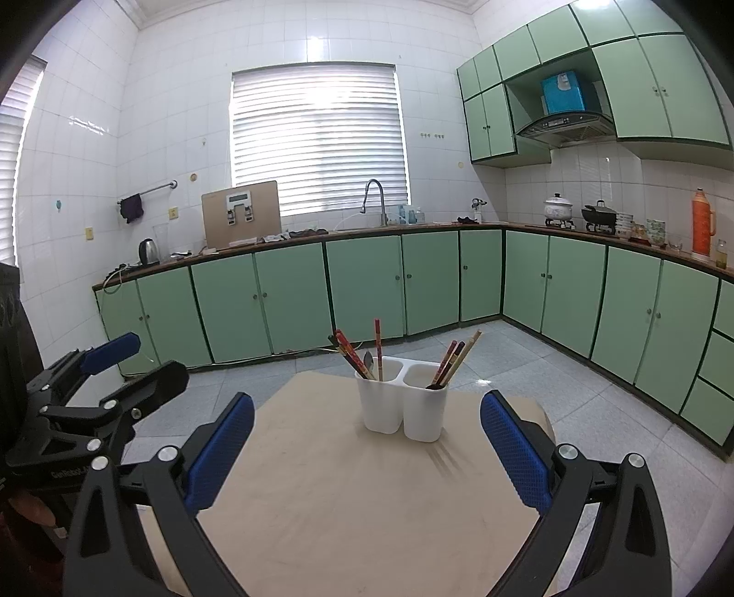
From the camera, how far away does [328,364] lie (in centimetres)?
174.4

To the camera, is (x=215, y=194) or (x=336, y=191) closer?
(x=215, y=194)

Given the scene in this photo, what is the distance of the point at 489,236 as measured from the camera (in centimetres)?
192.9

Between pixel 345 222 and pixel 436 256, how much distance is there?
79.9 centimetres

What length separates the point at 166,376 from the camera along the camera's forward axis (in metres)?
0.11

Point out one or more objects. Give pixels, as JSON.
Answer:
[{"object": "dark spoon", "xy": [369, 360]}]

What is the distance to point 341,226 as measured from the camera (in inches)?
85.95

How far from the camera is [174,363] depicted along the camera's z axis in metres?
0.12

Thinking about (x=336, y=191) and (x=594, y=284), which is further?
(x=336, y=191)

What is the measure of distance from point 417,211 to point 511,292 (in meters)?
1.02

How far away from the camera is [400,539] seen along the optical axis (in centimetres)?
27.1

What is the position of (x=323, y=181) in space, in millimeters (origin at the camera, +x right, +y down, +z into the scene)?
(-341, -1037, 2041)

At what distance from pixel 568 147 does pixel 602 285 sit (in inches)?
49.94

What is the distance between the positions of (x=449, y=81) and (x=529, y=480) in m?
3.06

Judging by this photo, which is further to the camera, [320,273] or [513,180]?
[513,180]

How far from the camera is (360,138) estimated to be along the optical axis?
1996 mm

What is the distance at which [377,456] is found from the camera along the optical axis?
424 millimetres

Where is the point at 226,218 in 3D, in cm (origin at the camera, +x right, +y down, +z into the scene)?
(-94.2, -63.5, 165.0)
